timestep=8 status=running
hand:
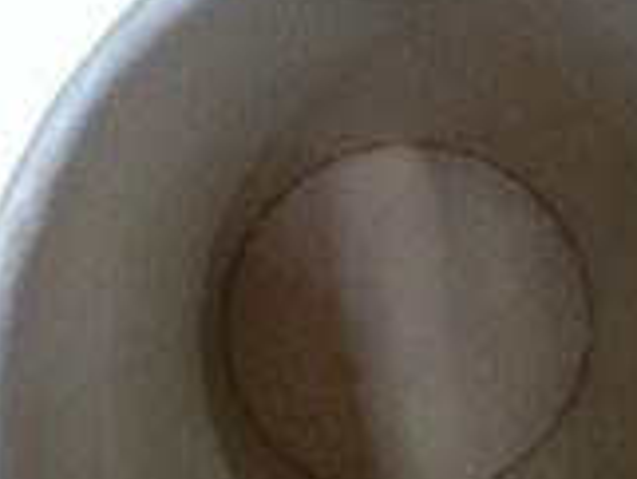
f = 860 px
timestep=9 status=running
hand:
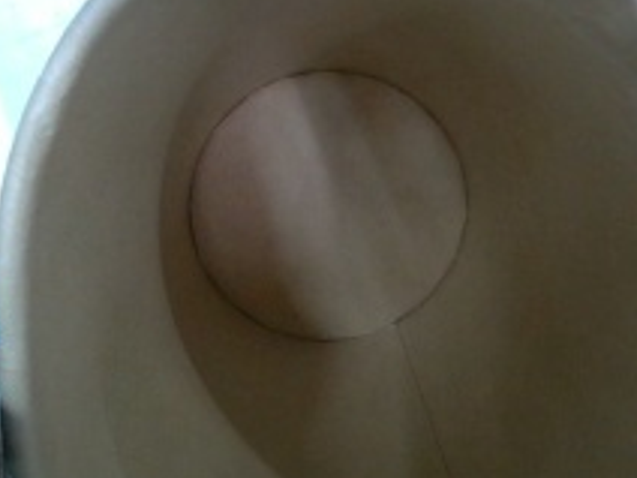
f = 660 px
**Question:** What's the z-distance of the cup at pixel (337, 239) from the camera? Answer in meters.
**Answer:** 0.159 m

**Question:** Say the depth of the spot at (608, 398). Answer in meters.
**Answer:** 0.085 m

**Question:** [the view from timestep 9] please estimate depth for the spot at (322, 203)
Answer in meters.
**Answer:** 0.155 m

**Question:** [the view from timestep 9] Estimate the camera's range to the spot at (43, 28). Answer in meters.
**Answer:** 0.342 m

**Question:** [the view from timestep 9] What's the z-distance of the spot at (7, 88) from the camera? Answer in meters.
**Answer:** 0.341 m

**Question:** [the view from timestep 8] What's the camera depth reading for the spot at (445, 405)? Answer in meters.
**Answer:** 0.163 m

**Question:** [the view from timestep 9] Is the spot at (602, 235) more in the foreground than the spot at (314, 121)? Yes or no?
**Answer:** Yes

